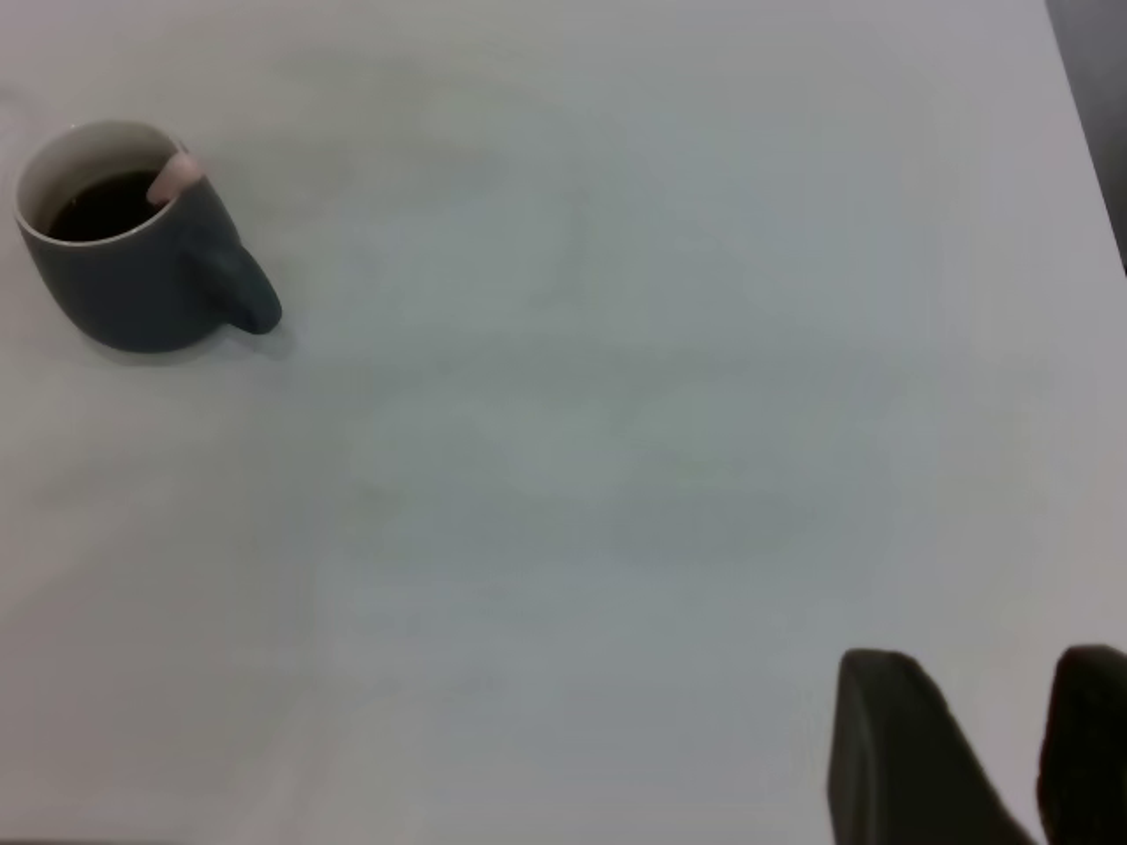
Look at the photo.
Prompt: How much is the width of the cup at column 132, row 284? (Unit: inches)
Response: 3.8 in

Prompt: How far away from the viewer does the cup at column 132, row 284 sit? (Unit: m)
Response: 0.516 m

